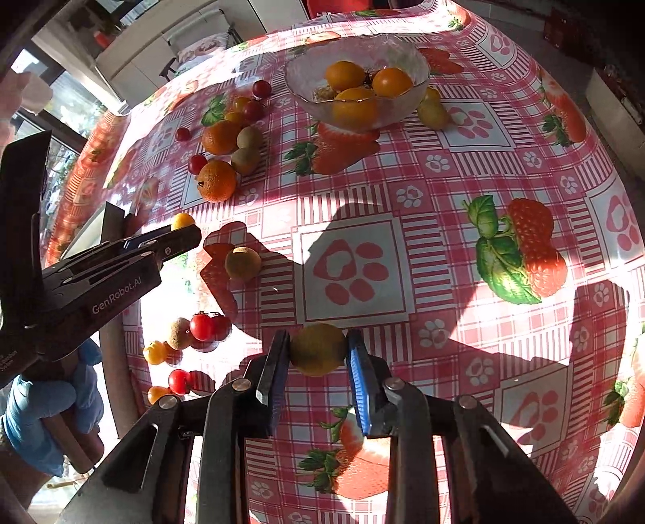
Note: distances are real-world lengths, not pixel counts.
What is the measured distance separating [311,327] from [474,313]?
4.00 inches

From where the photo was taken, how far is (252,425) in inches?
2.64

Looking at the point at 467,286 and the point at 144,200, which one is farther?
the point at 144,200

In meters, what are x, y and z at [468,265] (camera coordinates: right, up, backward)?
(0.098, 0.007, -0.138)

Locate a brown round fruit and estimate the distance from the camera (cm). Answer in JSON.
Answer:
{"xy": [243, 263], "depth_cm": 16.1}

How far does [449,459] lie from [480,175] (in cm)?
18.4

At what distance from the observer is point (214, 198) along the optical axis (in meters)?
0.188

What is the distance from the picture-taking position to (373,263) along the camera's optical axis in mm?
157

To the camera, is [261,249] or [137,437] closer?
[137,437]

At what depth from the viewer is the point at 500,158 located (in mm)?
144

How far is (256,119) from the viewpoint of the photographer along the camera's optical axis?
0.222 meters

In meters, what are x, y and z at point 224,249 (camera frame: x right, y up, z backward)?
(-0.075, 0.021, -0.193)

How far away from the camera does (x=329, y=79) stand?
18.0 centimetres

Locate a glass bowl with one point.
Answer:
(298, 86)

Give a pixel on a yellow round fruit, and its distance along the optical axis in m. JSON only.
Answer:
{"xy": [318, 349], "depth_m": 0.110}

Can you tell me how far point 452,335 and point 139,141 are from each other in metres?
0.533

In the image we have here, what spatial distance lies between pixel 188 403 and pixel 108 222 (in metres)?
0.286

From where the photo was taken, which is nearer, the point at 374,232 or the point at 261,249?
the point at 374,232

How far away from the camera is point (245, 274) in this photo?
163mm

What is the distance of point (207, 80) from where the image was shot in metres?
0.301
